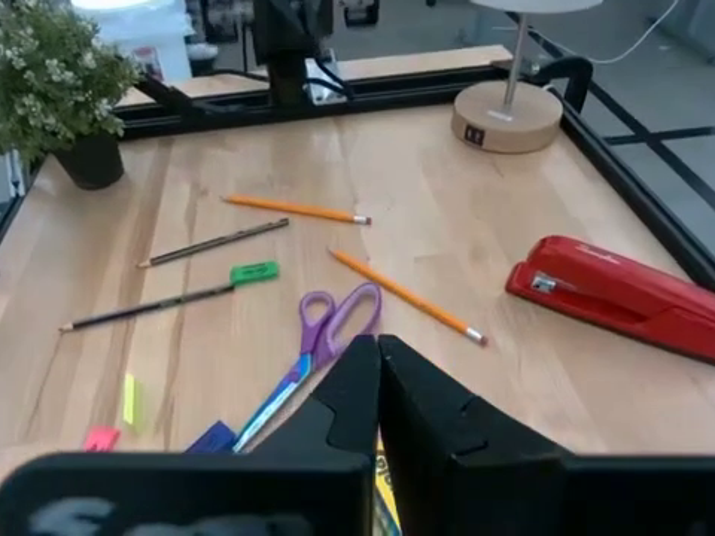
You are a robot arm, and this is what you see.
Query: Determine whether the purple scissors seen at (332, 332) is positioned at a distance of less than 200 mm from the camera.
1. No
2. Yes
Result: 1
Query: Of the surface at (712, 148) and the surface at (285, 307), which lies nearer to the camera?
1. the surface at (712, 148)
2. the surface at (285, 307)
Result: 2
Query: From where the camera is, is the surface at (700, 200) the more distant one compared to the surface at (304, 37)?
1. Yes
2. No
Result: 1
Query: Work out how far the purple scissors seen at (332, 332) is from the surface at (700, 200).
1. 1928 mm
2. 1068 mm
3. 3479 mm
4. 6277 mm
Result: 1
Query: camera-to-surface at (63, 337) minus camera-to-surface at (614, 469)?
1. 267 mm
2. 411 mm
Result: 2
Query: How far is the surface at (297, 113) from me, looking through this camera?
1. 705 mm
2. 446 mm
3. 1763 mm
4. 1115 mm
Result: 1
